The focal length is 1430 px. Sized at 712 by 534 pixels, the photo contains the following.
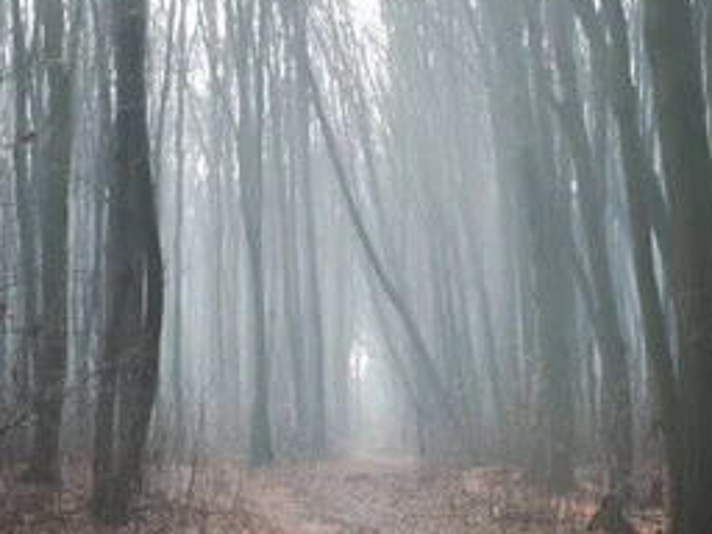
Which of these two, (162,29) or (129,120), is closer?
(129,120)

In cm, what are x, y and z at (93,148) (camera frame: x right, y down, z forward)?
(-530, -239, 2937)

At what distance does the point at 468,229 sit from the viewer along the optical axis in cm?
2974

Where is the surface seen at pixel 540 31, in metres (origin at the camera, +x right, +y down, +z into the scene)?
(2.59, -3.29, 19.95)

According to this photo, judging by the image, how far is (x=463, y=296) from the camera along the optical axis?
2999 centimetres

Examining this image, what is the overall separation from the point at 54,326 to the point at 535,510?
586 cm

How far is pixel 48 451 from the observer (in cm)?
1737

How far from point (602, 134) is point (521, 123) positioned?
372 centimetres

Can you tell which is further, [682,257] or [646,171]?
[646,171]

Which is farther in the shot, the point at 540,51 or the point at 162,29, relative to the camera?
the point at 162,29

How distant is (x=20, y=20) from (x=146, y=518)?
8607 millimetres

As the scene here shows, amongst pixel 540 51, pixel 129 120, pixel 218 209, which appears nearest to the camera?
pixel 129 120

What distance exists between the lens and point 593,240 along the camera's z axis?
17.8 metres

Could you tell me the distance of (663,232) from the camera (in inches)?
556

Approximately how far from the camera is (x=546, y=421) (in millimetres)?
17911

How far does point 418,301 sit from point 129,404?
2721cm

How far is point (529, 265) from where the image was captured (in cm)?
2554

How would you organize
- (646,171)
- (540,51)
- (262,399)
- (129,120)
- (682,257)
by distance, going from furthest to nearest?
(262,399) → (540,51) → (129,120) → (646,171) → (682,257)

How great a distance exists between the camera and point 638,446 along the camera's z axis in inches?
927

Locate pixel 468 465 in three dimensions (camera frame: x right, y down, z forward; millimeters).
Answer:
(1995, 3522, 25162)

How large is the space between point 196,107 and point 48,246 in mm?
23259

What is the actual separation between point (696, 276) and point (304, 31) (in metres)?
20.7

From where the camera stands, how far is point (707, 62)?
1397cm
